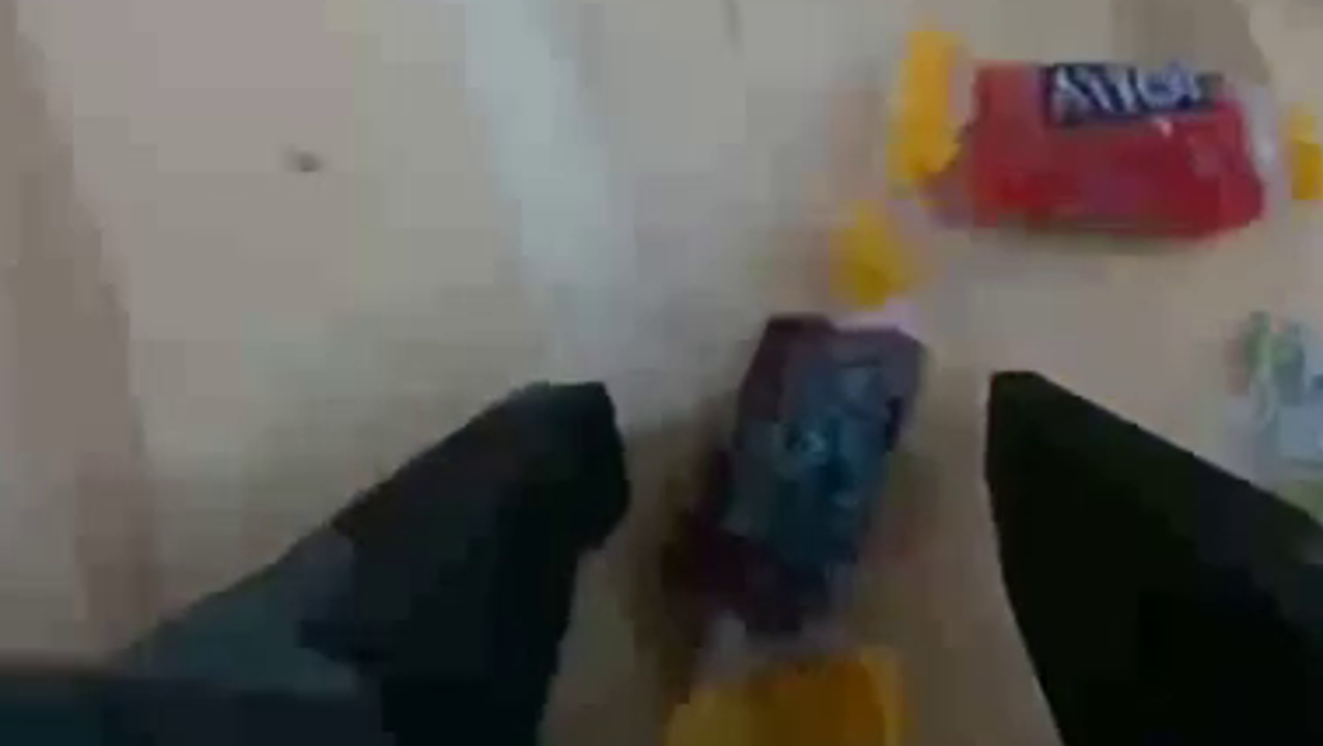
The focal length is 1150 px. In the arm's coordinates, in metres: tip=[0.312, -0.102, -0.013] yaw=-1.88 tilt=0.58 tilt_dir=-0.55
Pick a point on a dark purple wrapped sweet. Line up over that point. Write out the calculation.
Dark purple wrapped sweet: at (799, 443)
Where the gripper would land: (805, 440)
Offset right in the image ≈ -0.002 m
Offset up in the image ≈ -0.001 m
Image right, in the arm's axes = (cos(yaw), sin(yaw)) = (cos(-1.88), sin(-1.88)) = (-0.304, -0.953)
Image up, in the arm's axes = (-sin(yaw), cos(yaw)) = (0.953, -0.304)
Move = offset right * image right + offset up * image up = -0.002 * (-0.304, -0.953) + (-0.001) * (0.953, -0.304) = (0.000, 0.002) m
New position = tip + move = (0.312, -0.102) + (0.000, 0.002) = (0.312, -0.100) m
Distance to move = sqrt(0.000^2 + 0.002^2) = 0.002 m
Lined up before the move (within 0.02 m)? 0.002 < 0.02, so yes
